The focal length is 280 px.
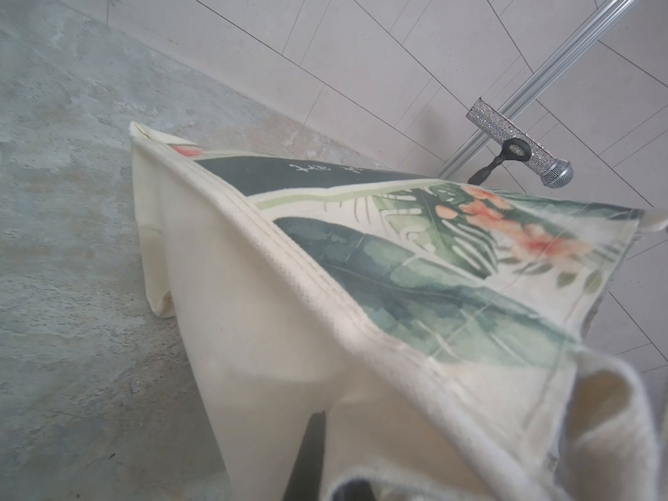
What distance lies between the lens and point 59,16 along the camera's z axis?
32.8 cm

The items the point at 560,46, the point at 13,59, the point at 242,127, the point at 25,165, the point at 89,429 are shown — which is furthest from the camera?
the point at 560,46

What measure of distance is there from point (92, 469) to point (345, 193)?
18.7 cm

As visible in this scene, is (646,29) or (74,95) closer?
(74,95)

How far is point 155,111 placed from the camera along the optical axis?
0.325 metres

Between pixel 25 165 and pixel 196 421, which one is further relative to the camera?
pixel 25 165

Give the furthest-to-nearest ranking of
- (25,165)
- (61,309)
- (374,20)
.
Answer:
(374,20) → (25,165) → (61,309)

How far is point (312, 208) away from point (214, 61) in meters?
0.487

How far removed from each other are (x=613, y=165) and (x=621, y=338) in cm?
34.2

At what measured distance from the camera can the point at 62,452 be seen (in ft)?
0.451

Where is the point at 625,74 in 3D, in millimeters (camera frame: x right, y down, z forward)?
(620, -350, 615)

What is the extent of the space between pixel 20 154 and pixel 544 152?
0.767 meters

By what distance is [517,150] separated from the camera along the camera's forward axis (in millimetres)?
599

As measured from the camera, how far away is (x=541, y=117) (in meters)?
0.729

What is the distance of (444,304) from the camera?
6.8 cm

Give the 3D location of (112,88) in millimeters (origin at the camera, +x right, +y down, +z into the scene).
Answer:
(-243, -165, 307)

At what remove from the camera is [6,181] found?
0.195 m

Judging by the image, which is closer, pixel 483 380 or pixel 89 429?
pixel 483 380

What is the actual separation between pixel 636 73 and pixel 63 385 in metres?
0.994

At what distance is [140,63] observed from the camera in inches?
14.26

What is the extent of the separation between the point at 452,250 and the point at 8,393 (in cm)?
22.3

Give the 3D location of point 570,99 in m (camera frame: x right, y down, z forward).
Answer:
(0.564, -0.334, 0.685)

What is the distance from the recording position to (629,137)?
0.602 m
